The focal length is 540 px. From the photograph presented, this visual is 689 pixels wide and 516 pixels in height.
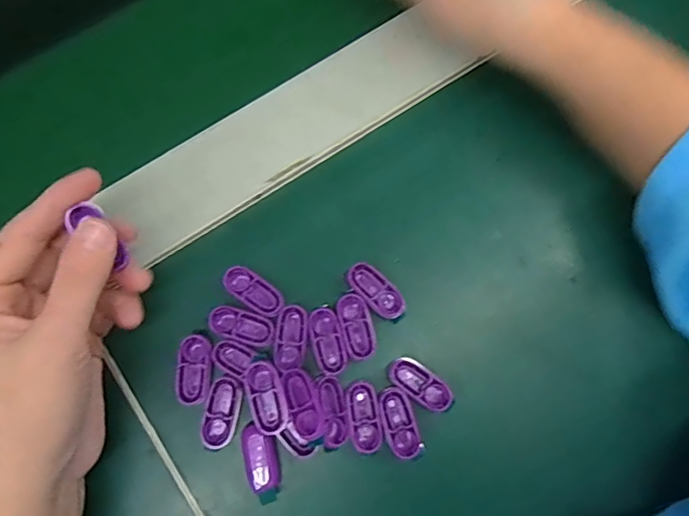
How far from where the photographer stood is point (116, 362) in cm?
27.9

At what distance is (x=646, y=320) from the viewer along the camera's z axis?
0.926 ft

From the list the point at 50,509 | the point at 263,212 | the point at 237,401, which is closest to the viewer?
the point at 50,509

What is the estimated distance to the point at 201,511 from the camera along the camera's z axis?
266 mm

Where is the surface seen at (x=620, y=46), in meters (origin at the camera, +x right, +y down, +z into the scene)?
(0.131, -0.100, 0.258)

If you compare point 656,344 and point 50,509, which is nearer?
point 50,509

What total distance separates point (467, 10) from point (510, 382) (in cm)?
19.3

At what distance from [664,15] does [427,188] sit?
0.216 m

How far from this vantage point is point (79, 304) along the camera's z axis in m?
0.217

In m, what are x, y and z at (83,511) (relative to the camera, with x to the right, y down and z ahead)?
(-0.121, 0.118, 0.252)

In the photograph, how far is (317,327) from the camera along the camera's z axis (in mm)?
277

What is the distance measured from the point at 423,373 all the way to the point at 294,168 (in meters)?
0.131

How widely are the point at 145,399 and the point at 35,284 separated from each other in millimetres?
78

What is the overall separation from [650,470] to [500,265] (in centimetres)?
12.2

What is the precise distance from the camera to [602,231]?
11.55 inches

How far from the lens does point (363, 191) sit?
30.4cm

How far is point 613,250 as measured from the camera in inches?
11.53

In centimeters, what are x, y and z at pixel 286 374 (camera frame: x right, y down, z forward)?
(-2.8, 5.7, 26.8)

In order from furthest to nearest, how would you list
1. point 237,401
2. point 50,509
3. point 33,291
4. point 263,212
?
point 263,212 > point 237,401 > point 33,291 > point 50,509

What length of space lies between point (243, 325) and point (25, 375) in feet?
0.327

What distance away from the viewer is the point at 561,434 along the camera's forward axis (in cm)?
28.1

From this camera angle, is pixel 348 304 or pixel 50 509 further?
pixel 348 304

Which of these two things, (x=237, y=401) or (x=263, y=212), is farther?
(x=263, y=212)
